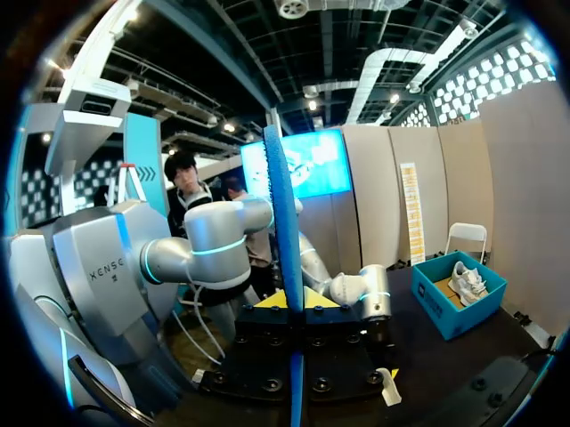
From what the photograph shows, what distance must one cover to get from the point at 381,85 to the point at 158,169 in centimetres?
603.8

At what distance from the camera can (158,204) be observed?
1971 mm

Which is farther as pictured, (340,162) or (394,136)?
(394,136)

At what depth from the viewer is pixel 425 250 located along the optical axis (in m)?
2.130

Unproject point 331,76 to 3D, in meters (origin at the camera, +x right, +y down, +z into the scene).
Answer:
(0.920, -3.840, 3.951)

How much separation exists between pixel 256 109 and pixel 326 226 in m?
4.751

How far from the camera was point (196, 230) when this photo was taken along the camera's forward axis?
34.1 centimetres

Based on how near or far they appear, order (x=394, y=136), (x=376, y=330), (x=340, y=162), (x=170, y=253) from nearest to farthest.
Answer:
(x=170, y=253) < (x=376, y=330) < (x=340, y=162) < (x=394, y=136)

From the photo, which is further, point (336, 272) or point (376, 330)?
point (336, 272)

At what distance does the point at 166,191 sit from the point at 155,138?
84.6cm

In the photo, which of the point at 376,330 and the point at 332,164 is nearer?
the point at 376,330

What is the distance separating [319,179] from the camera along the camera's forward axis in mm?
1818

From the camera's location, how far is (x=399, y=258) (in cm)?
218.9

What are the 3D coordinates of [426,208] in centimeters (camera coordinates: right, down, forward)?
(167.4, -13.3, 203.3)

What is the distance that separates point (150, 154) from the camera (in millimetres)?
1829

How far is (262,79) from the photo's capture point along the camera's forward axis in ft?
12.615

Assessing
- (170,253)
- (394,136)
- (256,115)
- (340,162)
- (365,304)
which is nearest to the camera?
(170,253)

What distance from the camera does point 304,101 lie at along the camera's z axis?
4.989 meters

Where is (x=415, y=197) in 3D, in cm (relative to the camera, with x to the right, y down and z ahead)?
(147.6, -26.2, 201.4)

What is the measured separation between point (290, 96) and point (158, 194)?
485.2 centimetres

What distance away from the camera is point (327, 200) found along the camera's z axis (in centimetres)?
198.4

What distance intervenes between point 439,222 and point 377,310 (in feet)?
7.687

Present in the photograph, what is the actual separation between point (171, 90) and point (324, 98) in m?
4.383
